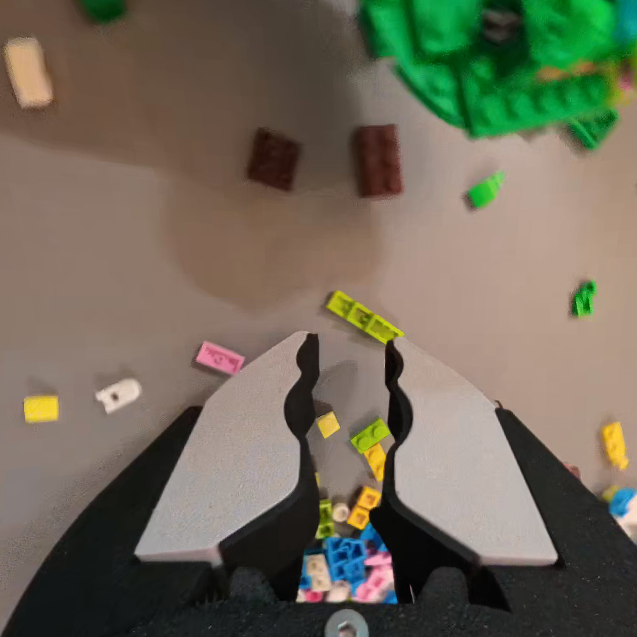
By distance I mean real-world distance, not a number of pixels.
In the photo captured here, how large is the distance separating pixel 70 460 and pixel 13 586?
5.8cm

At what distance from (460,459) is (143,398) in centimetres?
12.3

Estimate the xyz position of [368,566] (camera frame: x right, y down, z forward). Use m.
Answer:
(0.023, 0.113, 0.159)

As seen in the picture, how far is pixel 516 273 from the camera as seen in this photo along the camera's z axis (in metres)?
0.163

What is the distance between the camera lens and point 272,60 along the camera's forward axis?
150 mm

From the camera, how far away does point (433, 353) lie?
0.162 metres

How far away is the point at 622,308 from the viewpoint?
0.169 metres

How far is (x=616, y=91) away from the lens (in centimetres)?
9.1

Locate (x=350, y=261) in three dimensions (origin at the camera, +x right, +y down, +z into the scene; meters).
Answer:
(0.014, -0.021, 0.156)

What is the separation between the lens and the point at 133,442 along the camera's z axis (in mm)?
152

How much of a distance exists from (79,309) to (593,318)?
0.699ft

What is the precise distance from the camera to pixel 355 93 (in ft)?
0.503

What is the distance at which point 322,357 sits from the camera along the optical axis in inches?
6.19

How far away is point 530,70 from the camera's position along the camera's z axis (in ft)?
0.256

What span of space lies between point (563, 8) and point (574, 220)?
0.113m

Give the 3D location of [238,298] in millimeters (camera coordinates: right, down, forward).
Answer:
(-30, -6, 153)

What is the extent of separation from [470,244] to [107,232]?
0.453ft
